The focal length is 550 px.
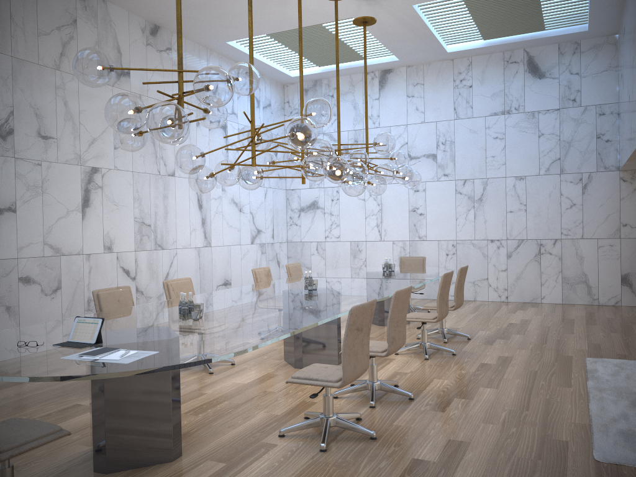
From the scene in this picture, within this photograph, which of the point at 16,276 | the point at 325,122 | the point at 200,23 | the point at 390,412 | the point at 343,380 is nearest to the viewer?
the point at 343,380

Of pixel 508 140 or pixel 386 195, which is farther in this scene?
pixel 386 195

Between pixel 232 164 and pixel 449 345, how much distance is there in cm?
375

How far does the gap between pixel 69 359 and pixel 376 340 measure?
5053 millimetres

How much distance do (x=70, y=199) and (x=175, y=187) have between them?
2.21m

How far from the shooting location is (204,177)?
542 centimetres

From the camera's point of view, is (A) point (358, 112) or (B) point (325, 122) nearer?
(B) point (325, 122)

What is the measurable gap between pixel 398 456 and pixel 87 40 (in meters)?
7.12

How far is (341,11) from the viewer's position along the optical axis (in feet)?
28.8

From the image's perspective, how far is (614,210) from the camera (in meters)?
10.2

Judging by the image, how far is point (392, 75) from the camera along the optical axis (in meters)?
12.0

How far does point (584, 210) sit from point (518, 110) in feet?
7.63

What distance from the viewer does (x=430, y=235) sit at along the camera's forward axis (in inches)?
460

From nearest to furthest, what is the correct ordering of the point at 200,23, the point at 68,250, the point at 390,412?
the point at 390,412 < the point at 68,250 < the point at 200,23

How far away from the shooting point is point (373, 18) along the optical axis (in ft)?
26.2

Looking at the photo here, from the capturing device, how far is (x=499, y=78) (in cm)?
1101

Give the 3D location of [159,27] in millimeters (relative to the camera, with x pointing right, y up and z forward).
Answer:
(-2653, 3549, 9243)

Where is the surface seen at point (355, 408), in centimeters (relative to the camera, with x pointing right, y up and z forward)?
(32, -145, 467)

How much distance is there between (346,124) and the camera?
490 inches

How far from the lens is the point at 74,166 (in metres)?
7.64

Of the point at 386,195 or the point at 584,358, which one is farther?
the point at 386,195

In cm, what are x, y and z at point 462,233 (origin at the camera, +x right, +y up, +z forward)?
(299, 11, 1140)

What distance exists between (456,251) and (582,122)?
3.41 meters
